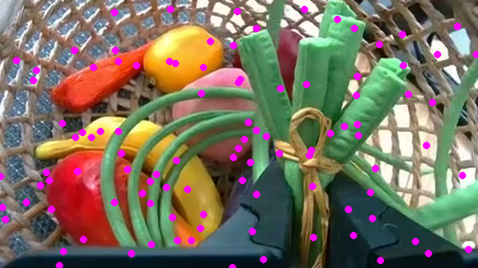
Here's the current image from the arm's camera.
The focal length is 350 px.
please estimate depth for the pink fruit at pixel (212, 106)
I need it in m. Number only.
0.248
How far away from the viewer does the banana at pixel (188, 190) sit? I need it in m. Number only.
0.235
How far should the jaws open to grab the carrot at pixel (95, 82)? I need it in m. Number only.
0.026
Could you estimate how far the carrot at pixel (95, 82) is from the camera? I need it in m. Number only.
0.271
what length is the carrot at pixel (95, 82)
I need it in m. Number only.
0.075
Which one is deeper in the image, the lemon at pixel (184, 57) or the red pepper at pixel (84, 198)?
lemon
